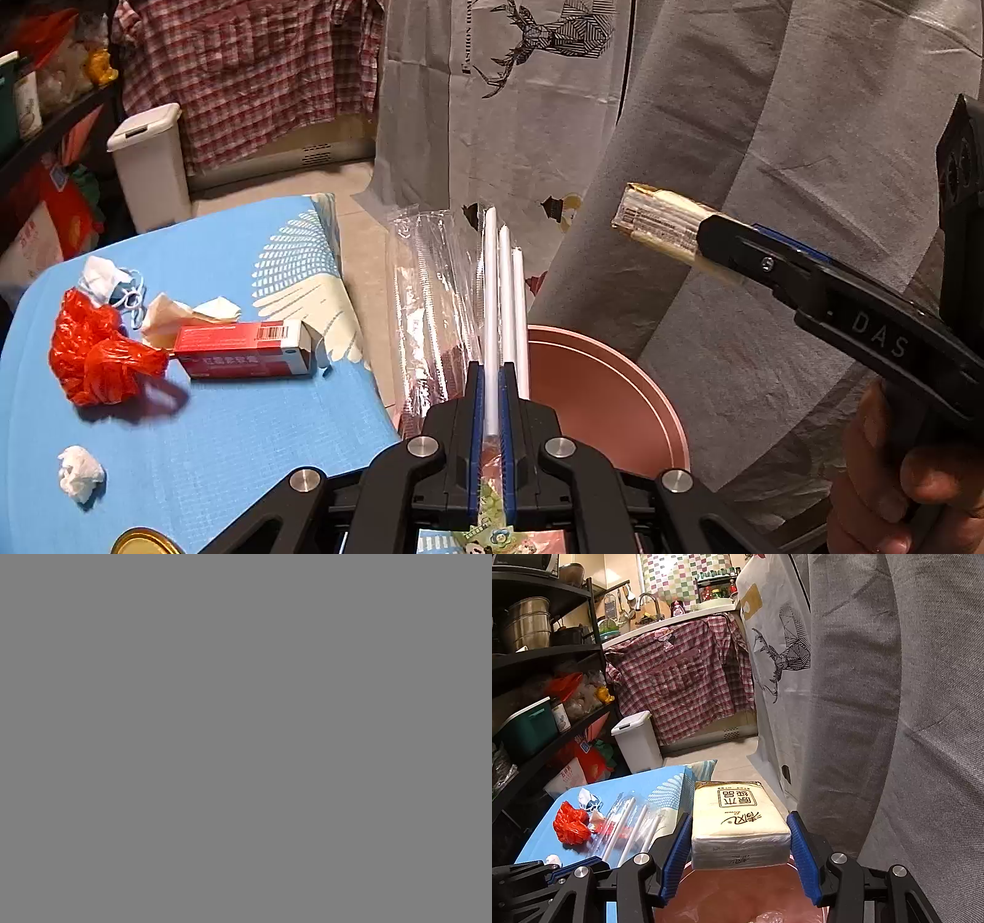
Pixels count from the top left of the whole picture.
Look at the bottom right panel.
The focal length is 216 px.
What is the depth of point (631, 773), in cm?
113.2
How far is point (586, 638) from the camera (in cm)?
85.5
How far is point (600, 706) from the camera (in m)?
1.027
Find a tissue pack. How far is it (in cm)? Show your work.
Pixel: (739, 822)
Edge pixels: (692, 825), (787, 825)
Size in pixels = 787 − 692 = 95 px
Real size ≈ 5.0 cm
Distance = focal length × real size ÷ size in pixels = 216 × 5.0 ÷ 95 = 11.4 cm
